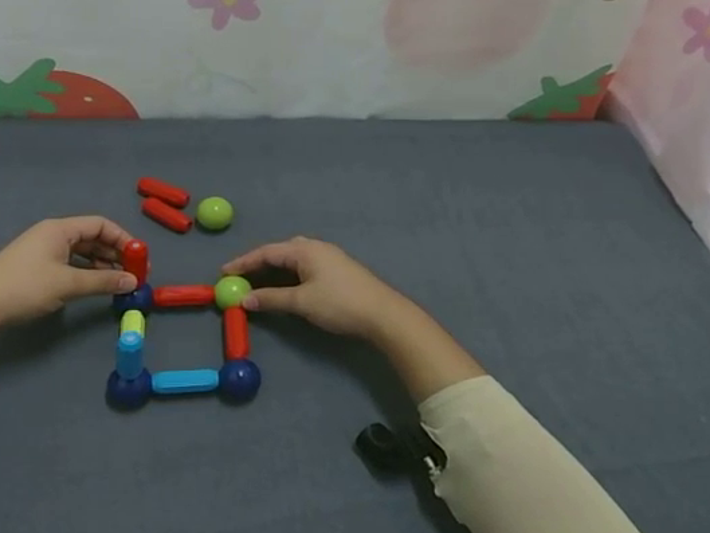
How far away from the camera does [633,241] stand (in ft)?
2.508

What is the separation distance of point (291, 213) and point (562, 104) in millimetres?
371

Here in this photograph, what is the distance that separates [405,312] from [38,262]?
28.0 cm

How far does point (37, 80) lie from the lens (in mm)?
655

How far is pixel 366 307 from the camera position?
54.3cm

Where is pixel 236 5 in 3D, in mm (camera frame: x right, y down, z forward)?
(-113, -279, 629)

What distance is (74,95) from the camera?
682mm

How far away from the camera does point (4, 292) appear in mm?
472

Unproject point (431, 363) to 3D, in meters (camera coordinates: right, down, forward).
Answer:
(0.053, 0.077, 0.525)

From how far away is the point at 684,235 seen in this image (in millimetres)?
781

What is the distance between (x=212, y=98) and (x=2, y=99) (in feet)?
0.731

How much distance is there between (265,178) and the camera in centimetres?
72.6

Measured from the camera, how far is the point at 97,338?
1.878 ft

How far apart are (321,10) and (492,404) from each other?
1.407 feet

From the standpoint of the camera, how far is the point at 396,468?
0.554 metres

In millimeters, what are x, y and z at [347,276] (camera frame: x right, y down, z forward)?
(-7, 8, 555)
